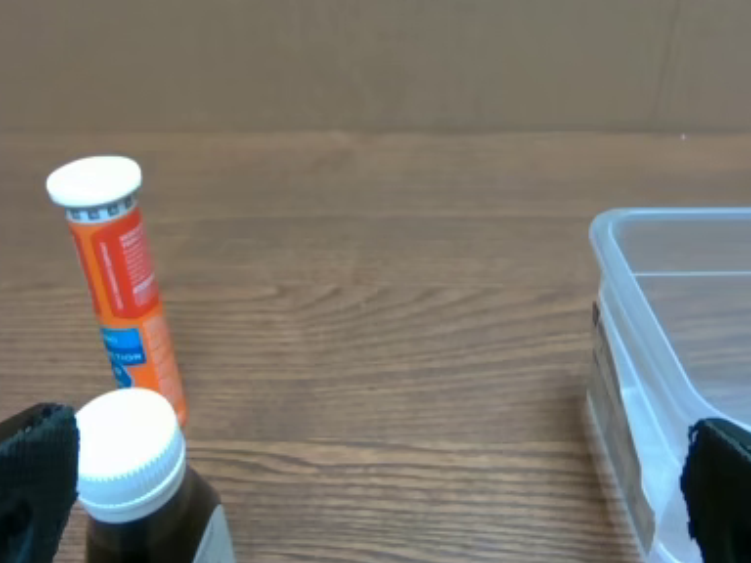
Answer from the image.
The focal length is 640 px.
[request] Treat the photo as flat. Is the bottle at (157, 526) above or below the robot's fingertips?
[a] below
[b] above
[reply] a
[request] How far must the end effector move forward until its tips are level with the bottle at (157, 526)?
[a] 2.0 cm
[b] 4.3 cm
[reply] b
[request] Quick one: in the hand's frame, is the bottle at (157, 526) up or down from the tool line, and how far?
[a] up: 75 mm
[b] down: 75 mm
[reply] b
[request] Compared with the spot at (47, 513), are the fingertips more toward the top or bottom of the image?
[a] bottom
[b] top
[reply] b
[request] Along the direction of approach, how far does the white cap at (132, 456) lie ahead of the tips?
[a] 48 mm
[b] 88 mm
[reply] a
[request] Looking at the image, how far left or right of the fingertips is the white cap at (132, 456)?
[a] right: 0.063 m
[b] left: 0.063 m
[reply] b
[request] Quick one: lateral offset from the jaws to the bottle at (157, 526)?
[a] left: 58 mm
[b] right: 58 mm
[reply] a
